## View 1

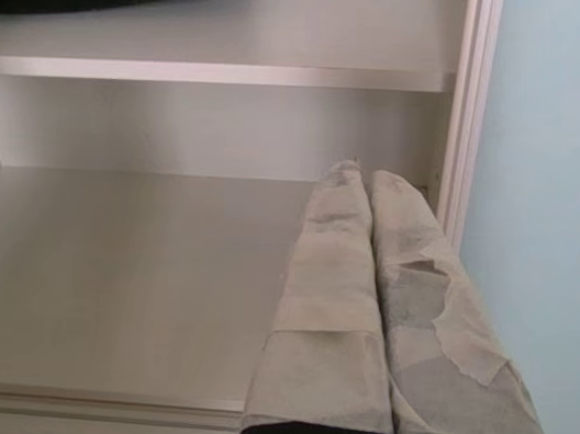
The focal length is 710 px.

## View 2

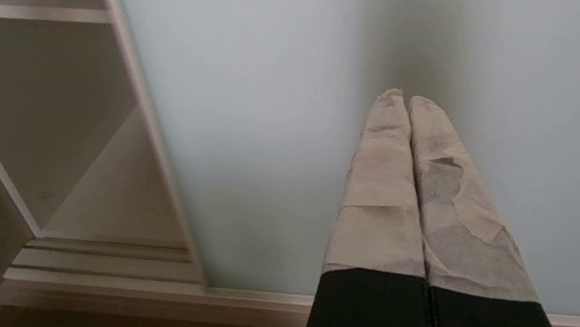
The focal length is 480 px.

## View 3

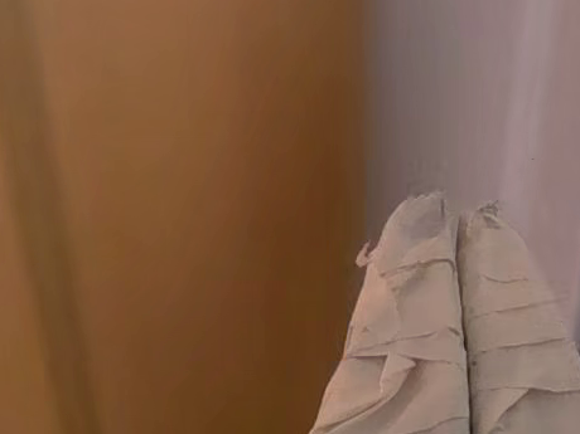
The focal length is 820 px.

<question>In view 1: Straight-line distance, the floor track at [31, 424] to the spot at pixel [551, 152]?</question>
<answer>65.5 centimetres.</answer>
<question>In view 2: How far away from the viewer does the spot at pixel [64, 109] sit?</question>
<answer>97.4 centimetres.</answer>
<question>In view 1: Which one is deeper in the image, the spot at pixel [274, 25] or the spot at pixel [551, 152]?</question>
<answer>The spot at pixel [274, 25].</answer>
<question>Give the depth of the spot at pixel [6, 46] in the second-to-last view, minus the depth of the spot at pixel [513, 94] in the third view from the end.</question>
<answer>33.2 centimetres.</answer>
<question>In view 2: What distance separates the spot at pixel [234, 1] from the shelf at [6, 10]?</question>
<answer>34.7 centimetres.</answer>
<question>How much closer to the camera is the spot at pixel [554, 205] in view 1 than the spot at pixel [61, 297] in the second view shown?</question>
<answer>36.2 centimetres.</answer>
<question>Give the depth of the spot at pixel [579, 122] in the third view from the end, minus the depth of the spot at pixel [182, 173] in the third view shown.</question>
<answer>13.4 centimetres.</answer>
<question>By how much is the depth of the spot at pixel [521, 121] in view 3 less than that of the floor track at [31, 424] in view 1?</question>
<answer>38.7 centimetres.</answer>
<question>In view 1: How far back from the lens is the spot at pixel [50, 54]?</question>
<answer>60.6 centimetres.</answer>
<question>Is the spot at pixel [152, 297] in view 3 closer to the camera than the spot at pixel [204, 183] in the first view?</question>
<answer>Yep.</answer>
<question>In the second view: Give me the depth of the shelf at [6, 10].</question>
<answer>65.4 centimetres.</answer>
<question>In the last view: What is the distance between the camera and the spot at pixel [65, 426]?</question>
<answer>41.9 centimetres.</answer>
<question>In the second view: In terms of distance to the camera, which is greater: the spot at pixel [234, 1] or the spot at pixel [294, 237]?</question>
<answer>The spot at pixel [294, 237].</answer>
